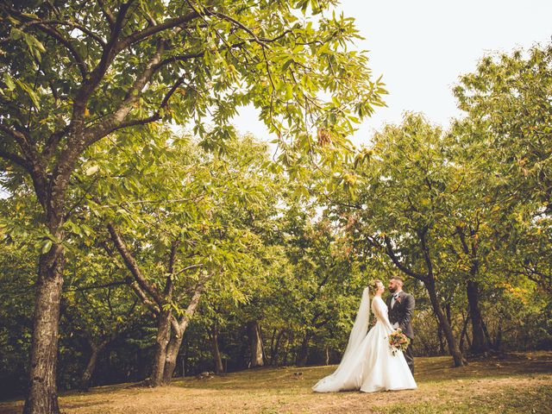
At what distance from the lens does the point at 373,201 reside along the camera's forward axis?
1507 centimetres

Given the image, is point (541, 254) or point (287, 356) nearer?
point (541, 254)

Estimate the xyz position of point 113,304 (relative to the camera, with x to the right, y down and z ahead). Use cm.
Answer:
(-1185, 707, 2586)

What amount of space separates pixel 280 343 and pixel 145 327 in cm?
1753

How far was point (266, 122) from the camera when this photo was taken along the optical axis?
6547 mm

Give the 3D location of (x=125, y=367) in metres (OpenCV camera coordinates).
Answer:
(-14.85, 15.87, 35.00)

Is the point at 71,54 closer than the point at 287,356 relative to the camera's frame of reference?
Yes

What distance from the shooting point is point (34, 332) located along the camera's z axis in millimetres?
5707

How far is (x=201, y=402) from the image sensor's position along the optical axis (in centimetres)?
952

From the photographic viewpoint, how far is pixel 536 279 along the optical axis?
721 inches

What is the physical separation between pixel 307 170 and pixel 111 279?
15.2 m

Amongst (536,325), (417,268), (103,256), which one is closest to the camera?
(103,256)

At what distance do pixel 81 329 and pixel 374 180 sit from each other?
887 inches

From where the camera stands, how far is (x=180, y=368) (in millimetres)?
39688

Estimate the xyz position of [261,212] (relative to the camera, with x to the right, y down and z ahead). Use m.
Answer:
(-0.79, 0.31, 19.73)

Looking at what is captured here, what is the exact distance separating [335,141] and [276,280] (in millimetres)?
22208

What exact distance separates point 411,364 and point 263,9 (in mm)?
8966

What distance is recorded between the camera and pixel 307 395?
869 cm

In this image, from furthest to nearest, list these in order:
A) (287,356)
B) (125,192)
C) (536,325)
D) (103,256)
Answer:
1. (287,356)
2. (536,325)
3. (103,256)
4. (125,192)

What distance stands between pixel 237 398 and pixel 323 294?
17.0m

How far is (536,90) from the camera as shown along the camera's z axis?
36.8 ft

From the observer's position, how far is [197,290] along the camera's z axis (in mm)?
16781

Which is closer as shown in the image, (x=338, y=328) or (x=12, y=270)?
(x=12, y=270)
